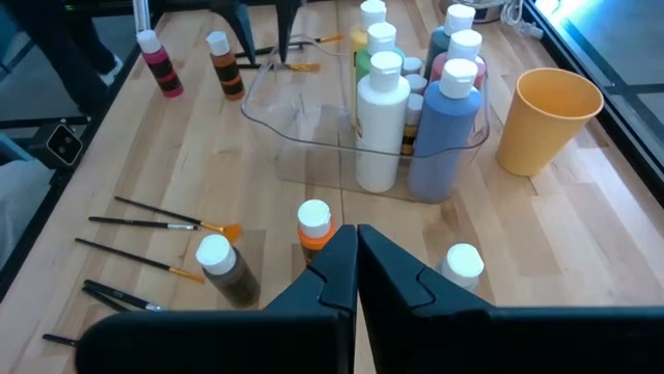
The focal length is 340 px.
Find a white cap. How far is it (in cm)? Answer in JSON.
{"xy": [215, 254], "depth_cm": 26.1}
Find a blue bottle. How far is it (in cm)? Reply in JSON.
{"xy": [452, 99], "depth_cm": 27.9}
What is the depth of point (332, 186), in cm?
41.8
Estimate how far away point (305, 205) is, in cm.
28.3
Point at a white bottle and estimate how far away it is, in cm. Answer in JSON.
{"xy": [384, 87], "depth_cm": 27.8}
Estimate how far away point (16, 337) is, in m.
0.327
